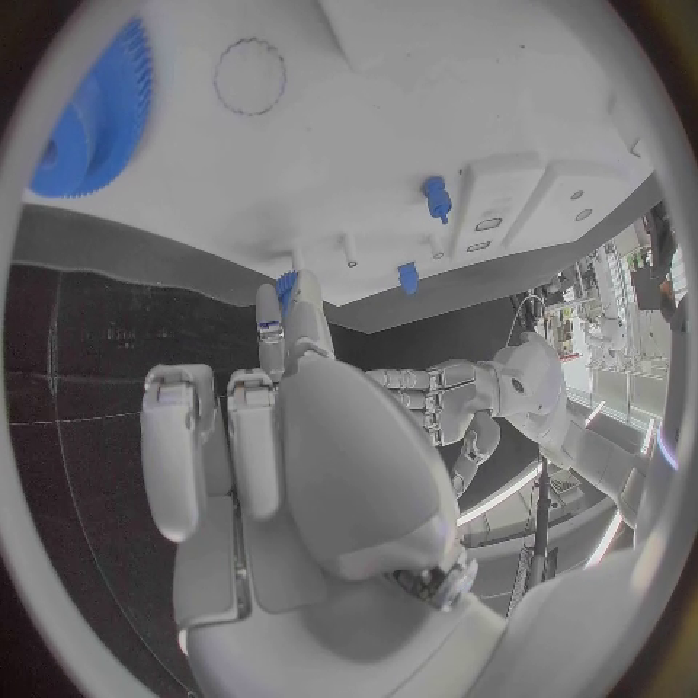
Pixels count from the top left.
depth from camera for the spot at [316, 165]
Give it in centimeters. Don't use digits. eight centimetres
What's the camera depth reading for the spot at [428, 144] in centimeters? Don't use digits. seven centimetres
Please report the distance between the lens and the spot at [323, 207]. Give it in centimeters. Don't use digits. eleven centimetres
